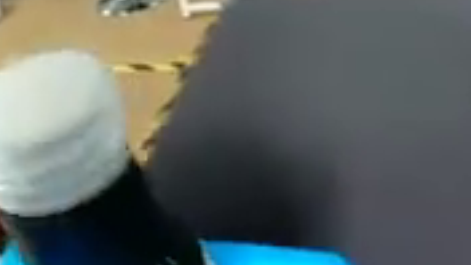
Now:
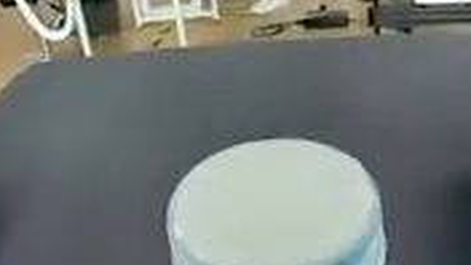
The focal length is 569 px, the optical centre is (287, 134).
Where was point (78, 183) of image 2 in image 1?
[403, 141]
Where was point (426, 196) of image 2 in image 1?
out of view
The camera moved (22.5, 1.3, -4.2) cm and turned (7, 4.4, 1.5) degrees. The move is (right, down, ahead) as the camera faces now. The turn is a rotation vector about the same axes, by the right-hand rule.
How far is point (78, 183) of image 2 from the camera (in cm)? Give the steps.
In image 1: (403, 141)
Lens distortion: too large to triangulate
Depth ≈ 44.5 cm
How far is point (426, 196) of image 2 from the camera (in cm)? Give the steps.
In image 1: out of view, so can't triangulate
Depth ≈ 39.9 cm
